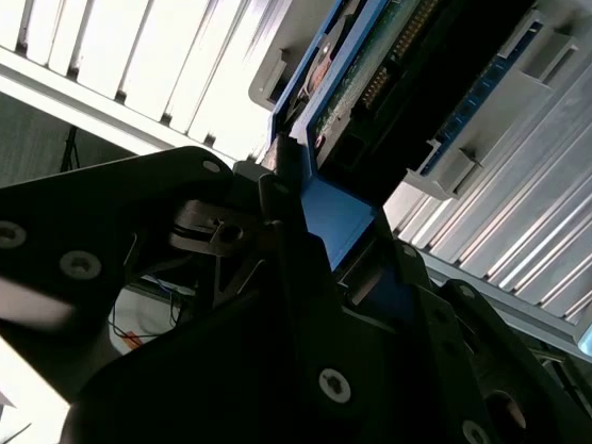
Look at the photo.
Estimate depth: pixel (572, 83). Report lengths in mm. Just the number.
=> 343
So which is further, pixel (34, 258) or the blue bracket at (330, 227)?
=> blue bracket at (330, 227)
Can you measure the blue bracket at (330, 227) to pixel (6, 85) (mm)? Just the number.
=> 336
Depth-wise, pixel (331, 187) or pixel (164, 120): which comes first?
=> pixel (331, 187)
